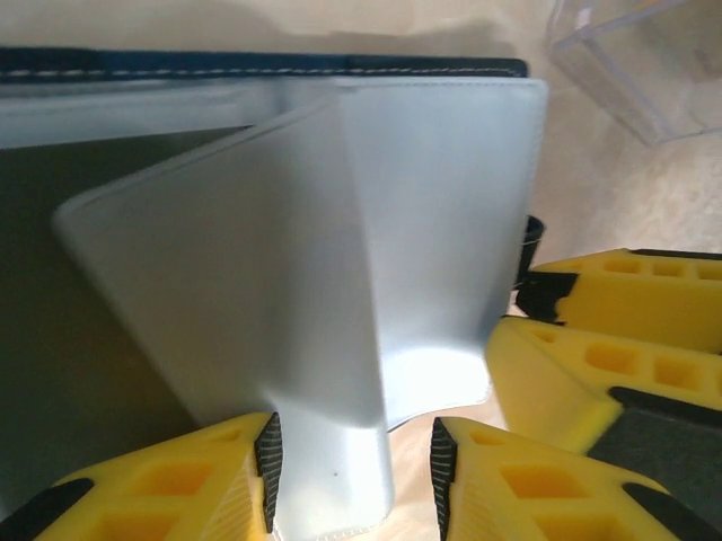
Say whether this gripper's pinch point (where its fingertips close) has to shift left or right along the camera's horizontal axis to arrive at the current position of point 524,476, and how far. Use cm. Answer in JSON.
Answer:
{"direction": "right", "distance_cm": 2.6}

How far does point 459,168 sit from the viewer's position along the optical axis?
0.329 ft

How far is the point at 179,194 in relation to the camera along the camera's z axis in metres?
0.072

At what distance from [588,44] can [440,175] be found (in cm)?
8.1

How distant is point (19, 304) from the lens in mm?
67

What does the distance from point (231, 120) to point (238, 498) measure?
59 mm

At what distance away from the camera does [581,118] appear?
15.2cm

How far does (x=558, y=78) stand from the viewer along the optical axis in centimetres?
13.5

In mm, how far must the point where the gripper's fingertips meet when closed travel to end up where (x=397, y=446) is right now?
65

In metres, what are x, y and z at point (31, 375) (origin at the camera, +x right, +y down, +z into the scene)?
(-0.052, 0.016, 0.071)

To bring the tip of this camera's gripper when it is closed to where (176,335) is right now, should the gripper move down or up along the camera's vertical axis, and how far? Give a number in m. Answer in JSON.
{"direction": "up", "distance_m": 0.023}

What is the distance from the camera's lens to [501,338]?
0.380 feet

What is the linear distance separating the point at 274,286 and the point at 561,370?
6.3 cm

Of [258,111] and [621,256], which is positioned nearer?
[258,111]

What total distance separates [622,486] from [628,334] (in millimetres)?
87

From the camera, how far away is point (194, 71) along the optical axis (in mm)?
72

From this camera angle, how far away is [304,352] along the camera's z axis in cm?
9.5

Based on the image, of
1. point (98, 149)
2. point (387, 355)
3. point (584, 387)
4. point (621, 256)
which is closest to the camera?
point (98, 149)

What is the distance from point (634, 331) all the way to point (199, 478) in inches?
5.02

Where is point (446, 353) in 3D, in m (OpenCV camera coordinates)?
(0.026, 0.022, 0.124)

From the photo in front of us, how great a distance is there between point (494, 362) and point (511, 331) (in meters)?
0.011

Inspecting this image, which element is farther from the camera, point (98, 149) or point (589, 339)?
point (589, 339)

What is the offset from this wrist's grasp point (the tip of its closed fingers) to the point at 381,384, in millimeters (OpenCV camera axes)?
(7, -6, 22)

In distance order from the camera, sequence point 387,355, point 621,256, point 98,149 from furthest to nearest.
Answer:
point 621,256 → point 387,355 → point 98,149

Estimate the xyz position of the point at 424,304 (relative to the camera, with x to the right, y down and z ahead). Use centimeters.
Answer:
(1.8, 0.8, 11.1)

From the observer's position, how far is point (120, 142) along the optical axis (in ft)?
0.220

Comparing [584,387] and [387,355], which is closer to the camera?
[584,387]
